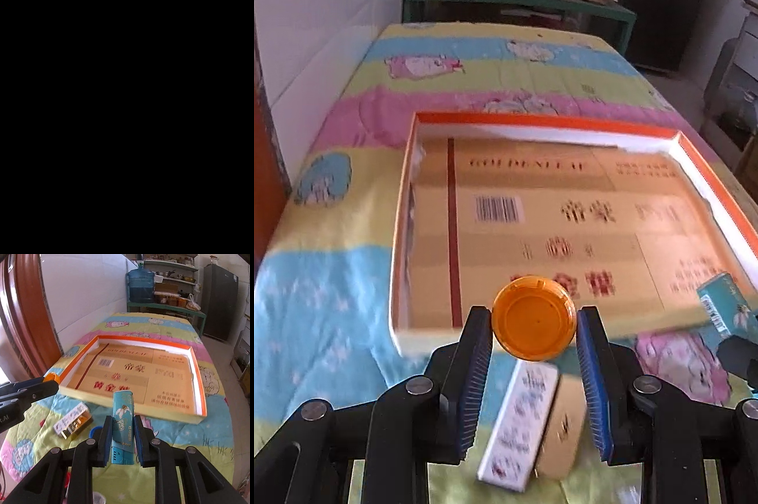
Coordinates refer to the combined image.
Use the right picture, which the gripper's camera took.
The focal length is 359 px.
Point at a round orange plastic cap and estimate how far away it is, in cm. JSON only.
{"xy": [534, 319], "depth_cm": 12.4}
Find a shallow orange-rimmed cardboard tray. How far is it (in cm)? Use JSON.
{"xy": [727, 198], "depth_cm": 32.0}
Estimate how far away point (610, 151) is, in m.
0.386
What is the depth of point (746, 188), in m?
1.381
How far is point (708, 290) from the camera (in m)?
0.163
